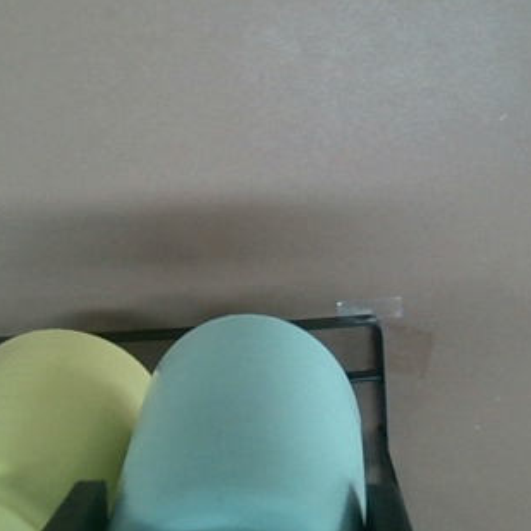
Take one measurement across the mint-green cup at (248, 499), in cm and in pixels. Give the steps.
Actual span ≈ 5.5 cm
Opposite edges: (117, 499), (366, 499)
Apparent span = 366 - 117 = 249 px
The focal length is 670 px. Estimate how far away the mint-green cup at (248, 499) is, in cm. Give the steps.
Distance = focal length * actual span / apparent span = 670 * 5.5 / 249 = 14.8 cm
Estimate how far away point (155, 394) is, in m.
0.18
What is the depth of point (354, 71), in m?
0.29
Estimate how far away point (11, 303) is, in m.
0.31
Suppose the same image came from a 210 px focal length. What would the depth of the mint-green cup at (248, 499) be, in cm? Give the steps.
Distance = focal length * actual span / apparent span = 210 * 5.5 / 249 = 4.6 cm
